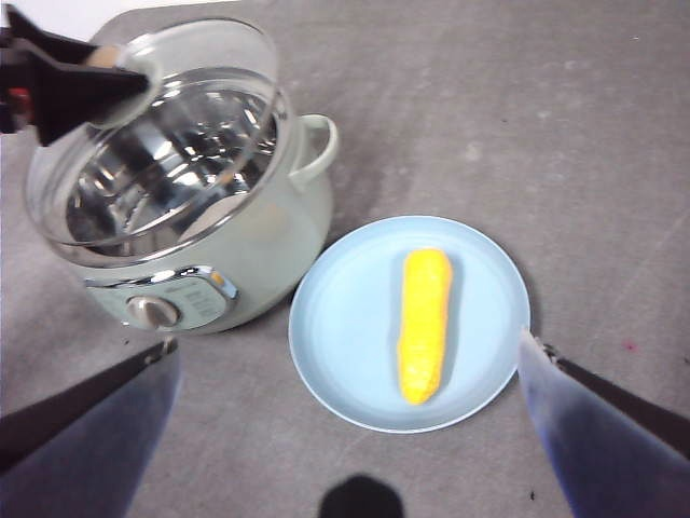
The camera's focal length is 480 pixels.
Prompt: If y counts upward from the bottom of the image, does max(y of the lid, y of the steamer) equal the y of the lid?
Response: yes

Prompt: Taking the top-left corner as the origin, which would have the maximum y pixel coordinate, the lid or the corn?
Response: the corn

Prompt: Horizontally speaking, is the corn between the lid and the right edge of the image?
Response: yes

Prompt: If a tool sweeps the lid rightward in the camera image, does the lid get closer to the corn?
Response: yes

